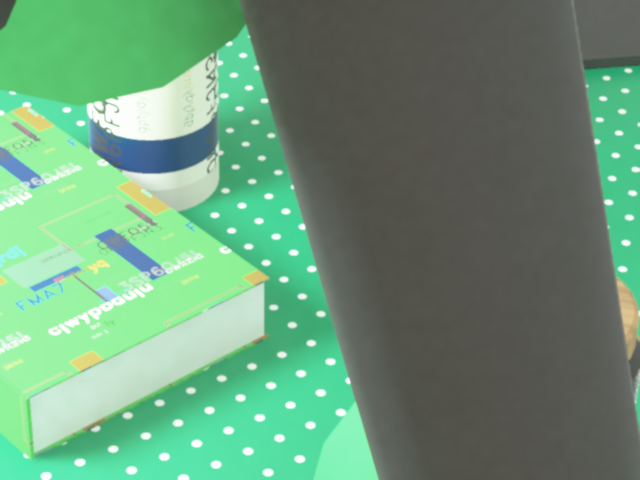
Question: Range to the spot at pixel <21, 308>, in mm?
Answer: approx. 917 millimetres

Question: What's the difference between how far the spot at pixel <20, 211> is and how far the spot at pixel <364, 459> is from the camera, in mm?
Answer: approx. 334 millimetres

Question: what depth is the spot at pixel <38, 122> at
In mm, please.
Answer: approx. 1049 millimetres

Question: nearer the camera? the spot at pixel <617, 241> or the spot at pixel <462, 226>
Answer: the spot at pixel <462, 226>

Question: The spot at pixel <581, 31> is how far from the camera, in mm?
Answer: approx. 1194 millimetres

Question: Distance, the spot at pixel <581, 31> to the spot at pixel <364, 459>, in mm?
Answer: approx. 598 millimetres

